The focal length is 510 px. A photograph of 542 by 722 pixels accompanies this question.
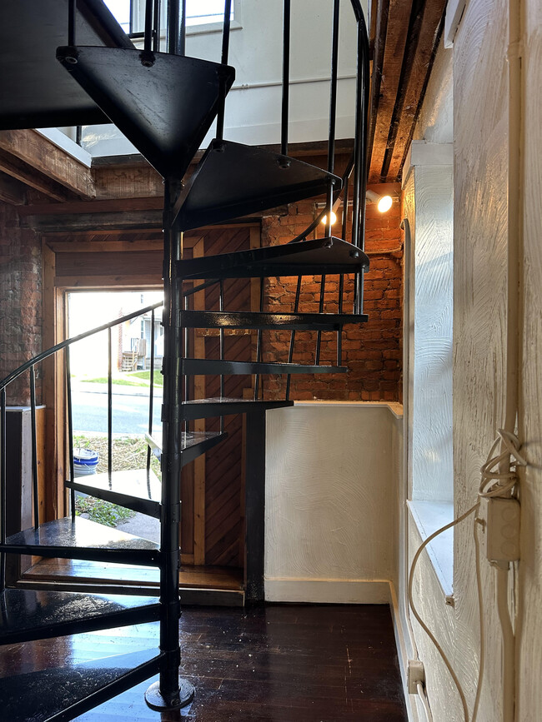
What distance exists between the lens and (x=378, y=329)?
3420mm

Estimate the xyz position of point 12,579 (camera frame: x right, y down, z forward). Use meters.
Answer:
(-1.82, 1.54, 3.58)

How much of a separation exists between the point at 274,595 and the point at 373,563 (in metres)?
0.67

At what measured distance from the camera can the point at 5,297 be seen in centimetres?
388

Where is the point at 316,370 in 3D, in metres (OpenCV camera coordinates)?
(0.22, 0.05, 2.51)

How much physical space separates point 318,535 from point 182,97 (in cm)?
263

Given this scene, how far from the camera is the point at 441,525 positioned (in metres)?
1.74

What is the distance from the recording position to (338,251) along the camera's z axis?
1.87 metres

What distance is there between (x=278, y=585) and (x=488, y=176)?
293cm

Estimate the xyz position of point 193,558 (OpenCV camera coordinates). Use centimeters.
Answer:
(-57, 143, 368)

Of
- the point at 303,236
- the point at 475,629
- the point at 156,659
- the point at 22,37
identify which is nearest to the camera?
the point at 475,629

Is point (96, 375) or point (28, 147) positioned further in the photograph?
point (96, 375)

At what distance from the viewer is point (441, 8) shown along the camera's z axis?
4.94ft

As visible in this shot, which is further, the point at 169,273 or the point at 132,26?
the point at 132,26

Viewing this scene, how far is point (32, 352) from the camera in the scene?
385 centimetres

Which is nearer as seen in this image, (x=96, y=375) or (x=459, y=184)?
(x=459, y=184)

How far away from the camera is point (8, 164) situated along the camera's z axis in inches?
120

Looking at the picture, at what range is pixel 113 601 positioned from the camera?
2.24 m

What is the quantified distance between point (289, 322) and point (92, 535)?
4.47 ft

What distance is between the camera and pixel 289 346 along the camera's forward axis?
3.49 metres

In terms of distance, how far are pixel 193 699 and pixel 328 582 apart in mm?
1175

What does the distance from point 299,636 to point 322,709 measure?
0.59 m

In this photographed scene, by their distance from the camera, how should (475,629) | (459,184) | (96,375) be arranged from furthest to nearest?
(96,375)
(459,184)
(475,629)
